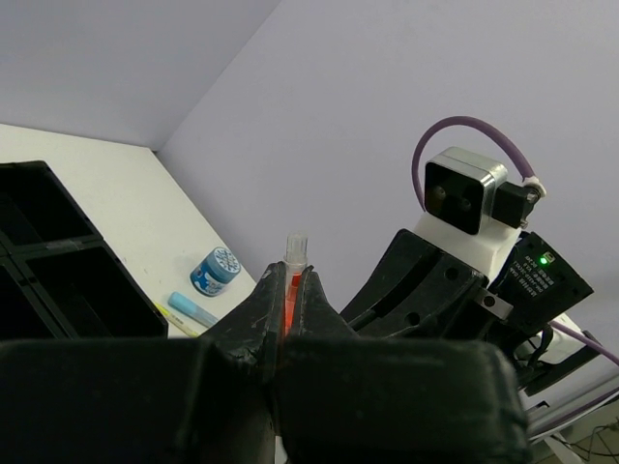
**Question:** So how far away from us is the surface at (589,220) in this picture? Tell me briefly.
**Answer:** Maybe 0.663 m.

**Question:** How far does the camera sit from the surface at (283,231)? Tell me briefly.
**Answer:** Somewhere near 0.870 m.

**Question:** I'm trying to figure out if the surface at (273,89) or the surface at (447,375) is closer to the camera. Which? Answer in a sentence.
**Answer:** That's the surface at (447,375).

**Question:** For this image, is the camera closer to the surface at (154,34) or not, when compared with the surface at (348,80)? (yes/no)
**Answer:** Yes

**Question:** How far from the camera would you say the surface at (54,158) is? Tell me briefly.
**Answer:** Roughly 0.643 m.

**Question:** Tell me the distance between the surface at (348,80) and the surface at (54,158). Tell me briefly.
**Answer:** ~0.570 m

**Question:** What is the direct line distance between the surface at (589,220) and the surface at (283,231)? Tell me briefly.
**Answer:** About 0.591 m apart.

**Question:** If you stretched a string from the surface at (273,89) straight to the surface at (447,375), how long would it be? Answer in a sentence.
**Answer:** The distance is about 0.884 m.

